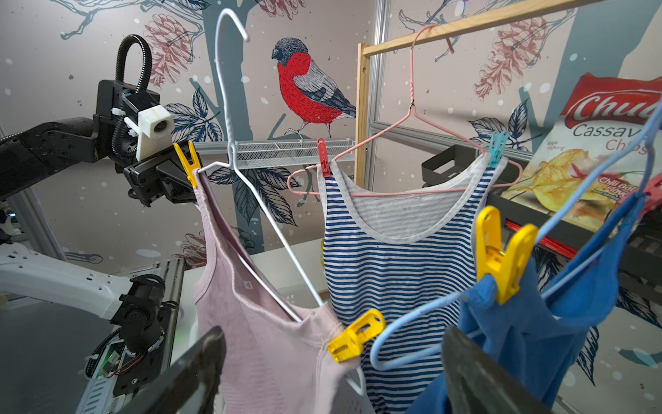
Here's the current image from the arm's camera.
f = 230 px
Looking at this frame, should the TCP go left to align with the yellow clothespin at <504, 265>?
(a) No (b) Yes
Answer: a
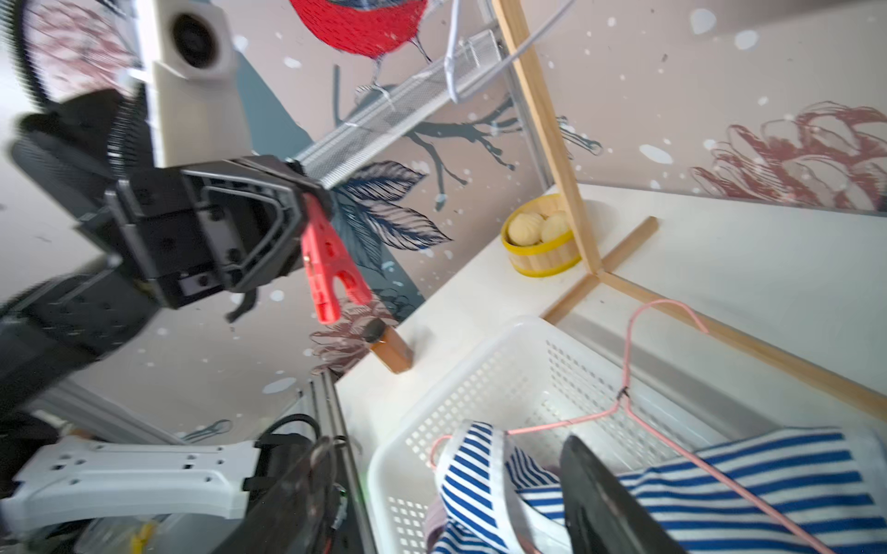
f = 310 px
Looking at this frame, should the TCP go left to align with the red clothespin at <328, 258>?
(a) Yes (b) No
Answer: a
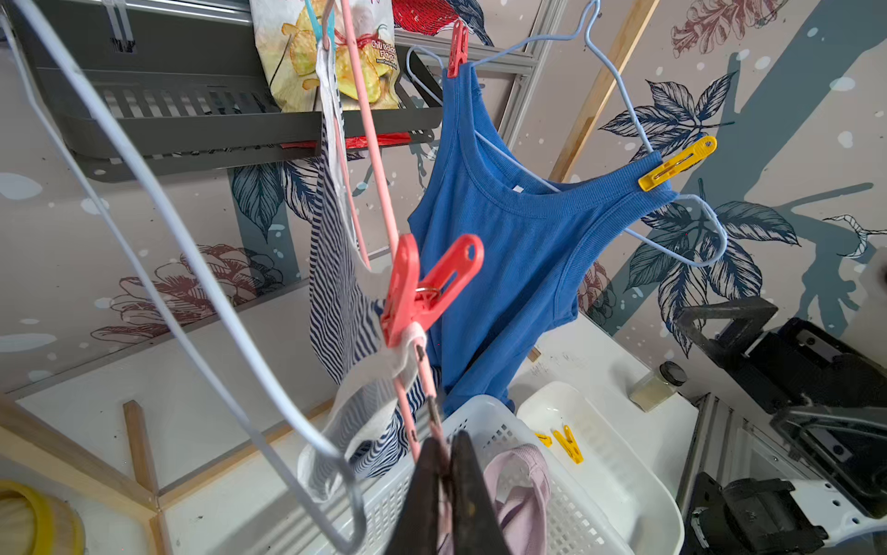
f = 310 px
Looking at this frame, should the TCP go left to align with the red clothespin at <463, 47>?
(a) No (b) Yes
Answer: a
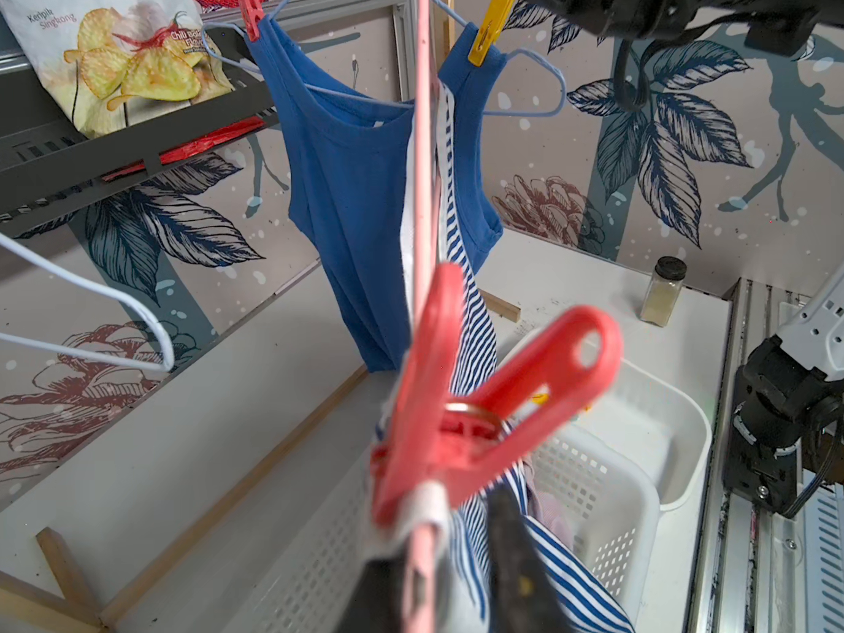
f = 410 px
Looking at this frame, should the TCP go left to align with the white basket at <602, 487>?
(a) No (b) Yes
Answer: a
